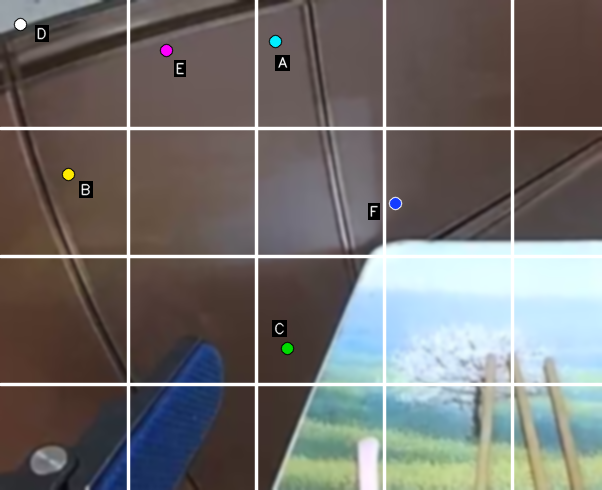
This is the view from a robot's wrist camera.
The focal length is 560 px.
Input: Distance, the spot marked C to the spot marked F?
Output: Approx. 7.6 in
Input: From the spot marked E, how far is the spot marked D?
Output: Approx. 4.7 in
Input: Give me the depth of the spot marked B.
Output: Approx. 15.6 in
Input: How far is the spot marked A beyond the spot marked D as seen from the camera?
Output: Approx. 4.7 in
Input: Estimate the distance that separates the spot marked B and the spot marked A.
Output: Approx. 8.0 in
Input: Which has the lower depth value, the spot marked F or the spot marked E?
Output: The spot marked E
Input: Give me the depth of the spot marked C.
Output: Approx. 22.5 in
